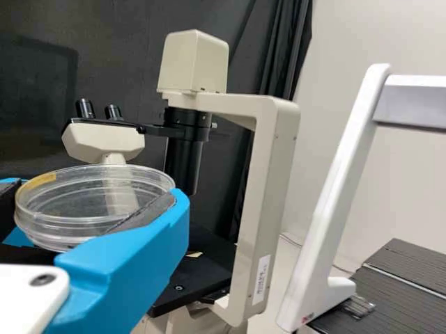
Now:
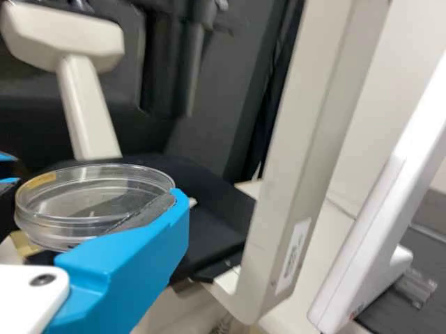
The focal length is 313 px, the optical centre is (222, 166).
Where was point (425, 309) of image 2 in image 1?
[364, 320]
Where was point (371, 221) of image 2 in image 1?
[306, 253]
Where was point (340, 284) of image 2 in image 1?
[292, 296]
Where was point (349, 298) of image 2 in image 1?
[298, 304]
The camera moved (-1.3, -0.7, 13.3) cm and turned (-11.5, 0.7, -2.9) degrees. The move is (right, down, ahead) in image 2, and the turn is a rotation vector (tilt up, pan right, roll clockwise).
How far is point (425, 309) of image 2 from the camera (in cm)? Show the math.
Match in image 1: (364, 320)
Lens distortion: small
Without the rotation = (364, 320) rotated by (11.5, -0.7, 2.9) degrees = (343, 254)
Disparity in x = 343 - 425 = -82 px
Pixels from centre = 343 - 222 = 121 px
Depth = (focal length * move right - pixels from centre * move ahead) / disparity = (313 * (-1.3) - 121 * 13.3) / (-82) = (-406.9 - 1609.3) / (-82) = -2016.2 / (-82) = 24.6 cm
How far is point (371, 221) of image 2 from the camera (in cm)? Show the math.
Match in image 1: (306, 253)
Lens distortion: small
Without the rotation = (306, 253) rotated by (11.5, -0.7, 2.9) degrees = (296, 192)
Disparity in x = 296 - 371 = -75 px
Pixels from centre = 296 - 222 = 74 px
Depth = (focal length * move right - pixels from centre * move ahead) / disparity = (313 * (-1.3) - 74 * 13.3) / (-75) = (-406.9 - 984.2) / (-75) = -1391.1 / (-75) = 18.5 cm
